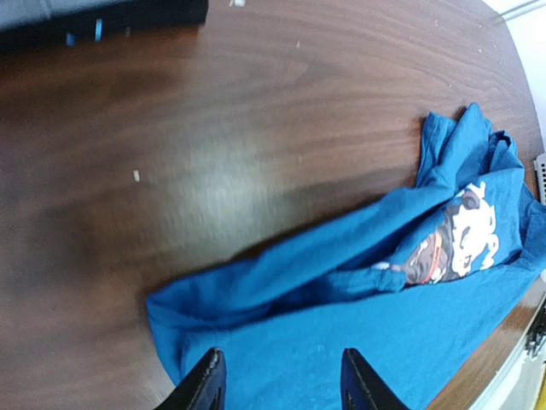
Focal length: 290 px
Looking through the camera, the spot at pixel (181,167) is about 150 millimetres away.
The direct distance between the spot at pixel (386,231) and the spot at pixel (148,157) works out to 147 millimetres.
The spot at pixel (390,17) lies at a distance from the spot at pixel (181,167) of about 260 millimetres.
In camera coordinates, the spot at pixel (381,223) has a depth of 173 millimetres.
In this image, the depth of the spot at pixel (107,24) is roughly 118 millimetres.
